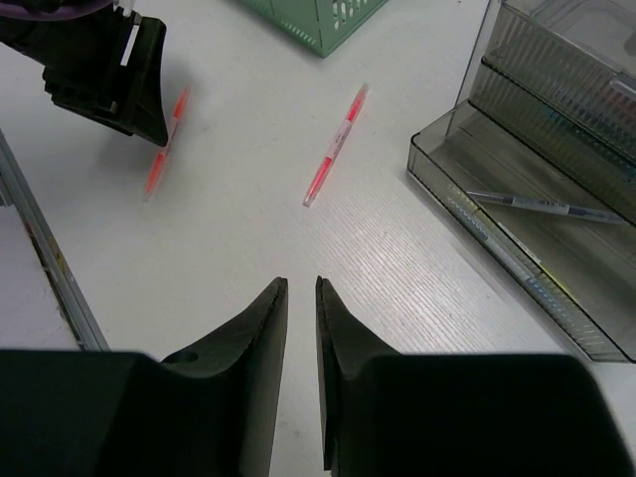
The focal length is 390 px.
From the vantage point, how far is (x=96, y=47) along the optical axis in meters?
0.316

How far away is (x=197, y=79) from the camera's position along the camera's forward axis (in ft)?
1.525

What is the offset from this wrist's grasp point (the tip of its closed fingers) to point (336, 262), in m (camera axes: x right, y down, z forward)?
(0.024, 0.001, 0.224)

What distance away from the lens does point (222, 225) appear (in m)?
0.400

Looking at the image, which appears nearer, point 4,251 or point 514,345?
point 514,345

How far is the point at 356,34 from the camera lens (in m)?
0.457

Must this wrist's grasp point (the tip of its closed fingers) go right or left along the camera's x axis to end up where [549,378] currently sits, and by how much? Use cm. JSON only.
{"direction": "right", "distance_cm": 2.6}

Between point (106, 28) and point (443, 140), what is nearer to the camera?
point (106, 28)

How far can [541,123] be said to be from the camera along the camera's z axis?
0.964ft

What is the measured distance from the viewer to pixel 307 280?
0.372 meters

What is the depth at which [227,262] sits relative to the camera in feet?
1.270

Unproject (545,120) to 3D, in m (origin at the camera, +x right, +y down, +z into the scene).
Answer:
(0.170, -0.093, 0.289)

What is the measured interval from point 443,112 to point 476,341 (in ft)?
0.773

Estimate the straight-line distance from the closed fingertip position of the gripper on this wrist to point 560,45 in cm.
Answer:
22.9

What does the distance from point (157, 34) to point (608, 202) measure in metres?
0.401

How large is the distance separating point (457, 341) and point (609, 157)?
0.180 meters

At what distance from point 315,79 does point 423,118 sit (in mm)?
131

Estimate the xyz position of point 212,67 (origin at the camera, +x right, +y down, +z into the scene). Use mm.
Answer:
(-128, -215, 468)

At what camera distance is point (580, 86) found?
0.247 meters

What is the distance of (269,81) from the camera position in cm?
45.0

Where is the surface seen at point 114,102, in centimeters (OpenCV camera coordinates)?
(-17.7, -12.3, 33.4)

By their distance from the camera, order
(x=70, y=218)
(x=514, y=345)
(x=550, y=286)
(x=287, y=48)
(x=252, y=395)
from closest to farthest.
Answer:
(x=252, y=395) < (x=550, y=286) < (x=514, y=345) < (x=70, y=218) < (x=287, y=48)

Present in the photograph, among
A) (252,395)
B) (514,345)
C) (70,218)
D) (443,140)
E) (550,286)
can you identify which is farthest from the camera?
(70,218)

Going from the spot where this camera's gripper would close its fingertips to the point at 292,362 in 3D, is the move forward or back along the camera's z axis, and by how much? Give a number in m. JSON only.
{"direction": "forward", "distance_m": 0.201}

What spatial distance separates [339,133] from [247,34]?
189 mm

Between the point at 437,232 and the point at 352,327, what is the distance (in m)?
0.296

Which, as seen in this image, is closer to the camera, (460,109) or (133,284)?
(460,109)
